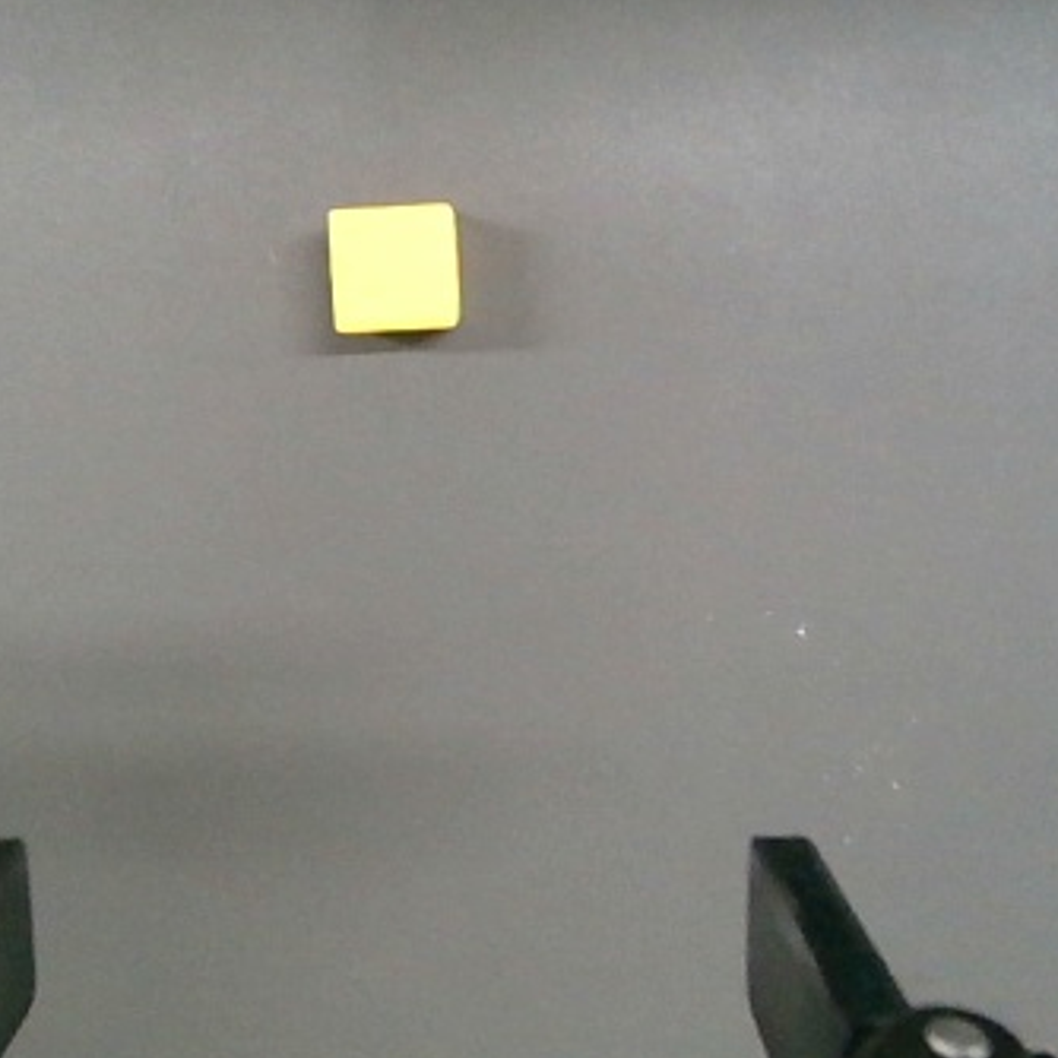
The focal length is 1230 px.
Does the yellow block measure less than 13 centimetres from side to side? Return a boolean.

true

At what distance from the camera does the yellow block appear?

49.9 centimetres

